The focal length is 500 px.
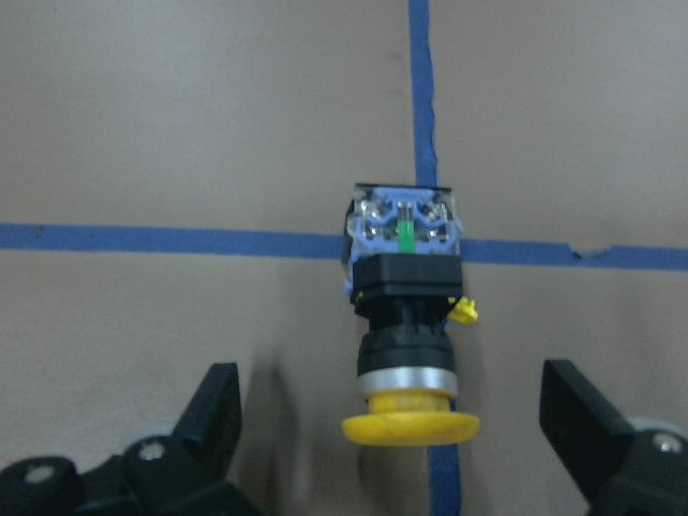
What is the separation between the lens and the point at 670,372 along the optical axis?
0.572 ft

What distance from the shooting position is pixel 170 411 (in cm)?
15.5

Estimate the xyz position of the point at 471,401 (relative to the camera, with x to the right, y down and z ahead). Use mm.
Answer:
(41, 47, 164)

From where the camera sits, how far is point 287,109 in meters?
0.211

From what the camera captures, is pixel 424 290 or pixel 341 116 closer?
pixel 424 290

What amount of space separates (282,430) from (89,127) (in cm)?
14.1

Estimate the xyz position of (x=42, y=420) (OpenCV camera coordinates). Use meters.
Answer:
(-0.093, 0.049, 0.151)

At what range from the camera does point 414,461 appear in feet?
0.507

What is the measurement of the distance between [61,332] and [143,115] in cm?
9.2

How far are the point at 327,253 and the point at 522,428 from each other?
89mm

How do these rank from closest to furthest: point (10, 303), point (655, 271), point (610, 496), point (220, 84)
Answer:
1. point (610, 496)
2. point (10, 303)
3. point (655, 271)
4. point (220, 84)

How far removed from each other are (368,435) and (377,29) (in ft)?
0.619

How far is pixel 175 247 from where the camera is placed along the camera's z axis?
0.178 m

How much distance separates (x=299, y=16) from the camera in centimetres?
23.5

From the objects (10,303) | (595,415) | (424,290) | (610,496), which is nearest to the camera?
(610,496)

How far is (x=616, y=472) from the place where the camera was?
0.094m

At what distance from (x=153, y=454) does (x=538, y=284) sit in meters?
0.143

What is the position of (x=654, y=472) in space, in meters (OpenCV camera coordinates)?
(0.054, 0.037, 0.087)

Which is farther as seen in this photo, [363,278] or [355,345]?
[355,345]

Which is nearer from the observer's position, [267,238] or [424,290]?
[424,290]

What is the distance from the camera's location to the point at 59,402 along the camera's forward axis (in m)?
0.154

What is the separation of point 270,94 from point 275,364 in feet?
0.384

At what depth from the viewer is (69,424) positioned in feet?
0.497
